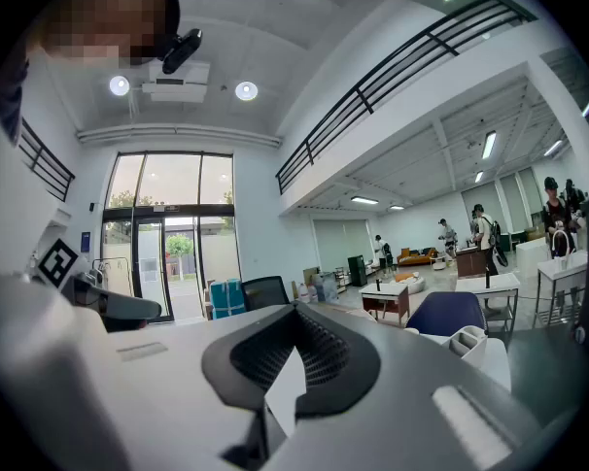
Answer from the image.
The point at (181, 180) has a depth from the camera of 3.22 meters.
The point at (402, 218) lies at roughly 5.37 meters from the camera.
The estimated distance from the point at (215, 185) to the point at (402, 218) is 7.10 meters.
